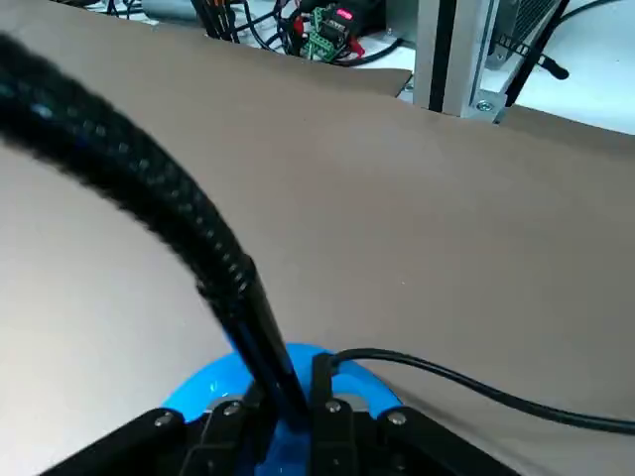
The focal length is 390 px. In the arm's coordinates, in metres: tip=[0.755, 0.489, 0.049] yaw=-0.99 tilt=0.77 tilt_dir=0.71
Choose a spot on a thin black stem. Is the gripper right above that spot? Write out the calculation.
Thin black stem: at (233, 283)
Spot straight below the gripper: (297, 374)
Offset right in the picture ≈ 0.007 m, ignoring height (the point only appears left of the landing spot because of the viewpoint)
Offset up in the picture ≈ -0.015 m, ignoring height (the point only appears above the landing spot because of the viewpoint)
Picture right, in the arm's axes = (cos(yaw), sin(yaw)) = (cos(-0.99), sin(-0.99)) = (0.549, -0.836)
Picture up, in the arm's axes = (-sin(yaw), cos(yaw)) = (0.836, 0.549)
Move = offset right × picture right + offset up × picture up = 0.007 × (0.549, -0.836) + (-0.015) × (0.836, 0.549) = (-0.009, -0.014) m
New position = tip + move = (0.755, 0.489) + (-0.009, -0.014) = (0.746, 0.475) m
Distance to move = √((-0.009)² + (-0.014)²) = 0.017 m
Lined up (within 0.02 m)? 0.017 < 0.02, so yes
